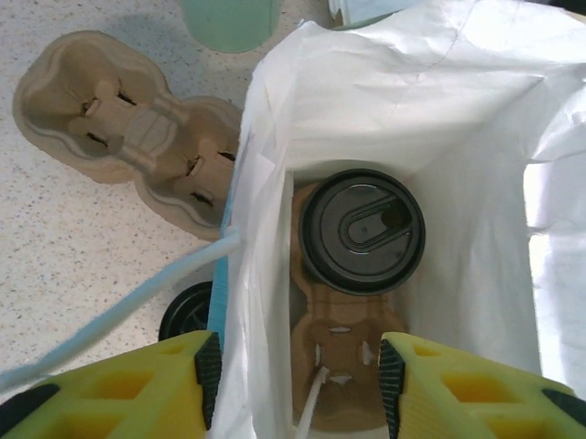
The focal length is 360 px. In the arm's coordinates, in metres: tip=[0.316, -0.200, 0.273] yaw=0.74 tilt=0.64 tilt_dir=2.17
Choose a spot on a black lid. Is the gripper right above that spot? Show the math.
Black lid: pixel (361, 221)
Going straight down, the gripper lands at: (271, 295)
Error right in the image ~ 0.056 m
Error up in the image ~ 0.056 m
Image right, in the arm's axes = (cos(yaw), sin(yaw)) = (cos(0.74), sin(0.74)) = (0.738, 0.674)
Image up, in the arm's axes = (-sin(yaw), cos(yaw)) = (-0.674, 0.738)
Move = error right * image right + error up * image up = 0.056 * (0.738, 0.674) + 0.056 * (-0.674, 0.738) = (0.004, 0.079) m
Goal = tip + move = (0.316, -0.200) + (0.004, 0.079) = (0.320, -0.121) m
Distance to move = sqrt(0.004**2 + 0.079**2) = 0.079 m
Lined up (within 0.02 m)? 0.079 >= 0.02, so no
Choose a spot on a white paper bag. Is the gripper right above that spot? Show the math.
White paper bag: pixel (452, 96)
Going straight down, the gripper lands at: (271, 295)
Error right in the image ~ 0.084 m
Error up in the image ~ 0.108 m
Image right, in the arm's axes = (cos(yaw), sin(yaw)) = (cos(0.74), sin(0.74)) = (0.738, 0.674)
Image up, in the arm's axes = (-sin(yaw), cos(yaw)) = (-0.674, 0.738)
Move = error right * image right + error up * image up = 0.084 * (0.738, 0.674) + 0.108 * (-0.674, 0.738) = (-0.011, 0.136) m
Goal = tip + move = (0.316, -0.200) + (-0.011, 0.136) = (0.305, -0.064) m
Distance to move = sqrt((-0.011)**2 + 0.136**2) = 0.136 m
Lined up (within 0.02 m)? 0.136 >= 0.02, so no
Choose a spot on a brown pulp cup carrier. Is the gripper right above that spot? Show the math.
Brown pulp cup carrier: pixel (96, 105)
Going straight down, the gripper lands at: (271, 295)
Error right in the image ~ -0.161 m
Error up in the image ~ 0.170 m
Image right, in the arm's axes = (cos(yaw), sin(yaw)) = (cos(0.74), sin(0.74)) = (0.738, 0.674)
Image up, in the arm's axes = (-sin(yaw), cos(yaw)) = (-0.674, 0.738)
Move = error right * image right + error up * image up = -0.161 * (0.738, 0.674) + 0.170 * (-0.674, 0.738) = (-0.233, 0.017) m
Goal = tip + move = (0.316, -0.200) + (-0.233, 0.017) = (0.083, -0.183) m
Distance to move = sqrt((-0.233)**2 + 0.017**2) = 0.234 m
Lined up (within 0.02 m)? 0.234 >= 0.02, so no
